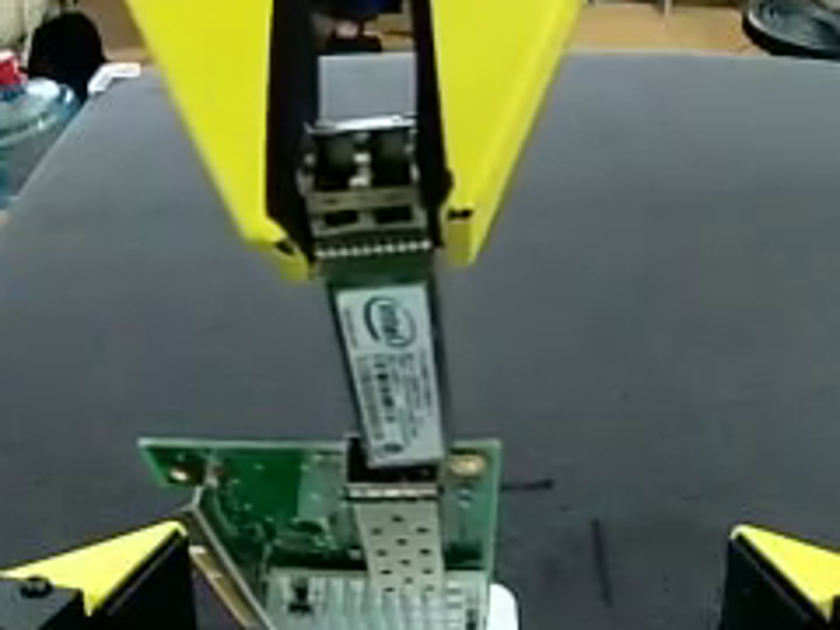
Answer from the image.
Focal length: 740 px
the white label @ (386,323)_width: 1.3 centimeters.
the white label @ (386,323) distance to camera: 10.8 centimeters.
